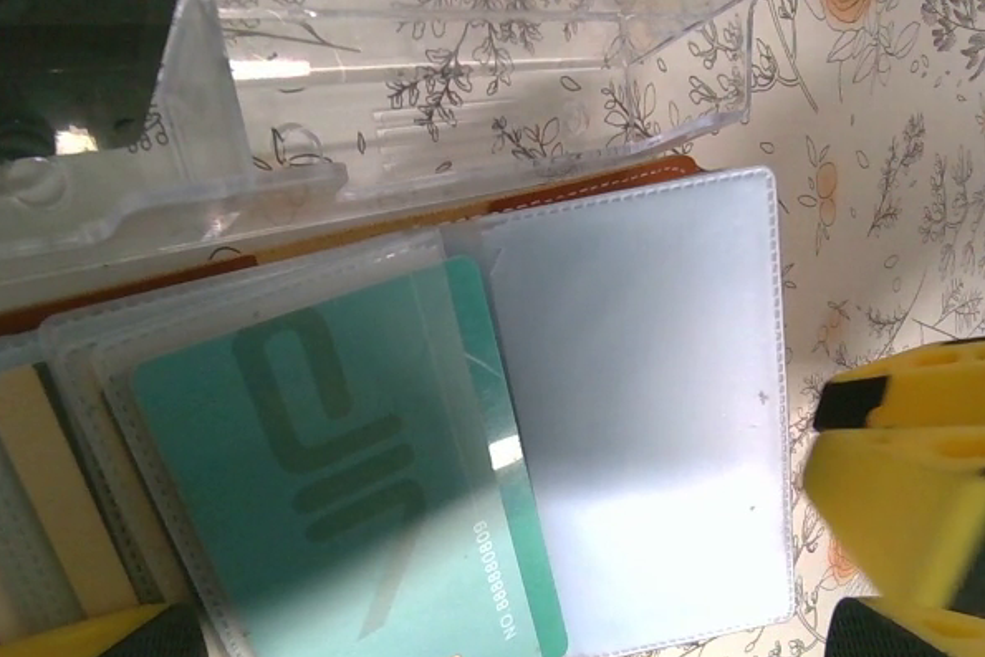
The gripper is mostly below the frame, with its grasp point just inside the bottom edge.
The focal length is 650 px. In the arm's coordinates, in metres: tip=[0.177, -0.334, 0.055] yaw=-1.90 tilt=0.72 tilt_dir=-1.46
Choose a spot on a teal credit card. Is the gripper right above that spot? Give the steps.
Teal credit card: at (338, 543)
Going straight down, the gripper lands at: (424, 574)
Gap right in the picture: about -0.015 m
Gap up in the picture: about 0.010 m
Picture right, in the arm's axes = (cos(yaw), sin(yaw)) = (cos(-1.90), sin(-1.90)) = (-0.323, -0.946)
Picture up, in the arm's axes = (-sin(yaw), cos(yaw)) = (0.946, -0.323)
Move = gap right * picture right + gap up * picture up = -0.015 * (-0.323, -0.946) + 0.010 * (0.946, -0.323) = (0.014, 0.011) m
New position = tip + move = (0.177, -0.334) + (0.014, 0.011) = (0.191, -0.323) m
Length of the move = sqrt(0.014^2 + 0.011^2) = 0.018 m
Lined up (within 0.02 m)? 0.018 < 0.02, so yes
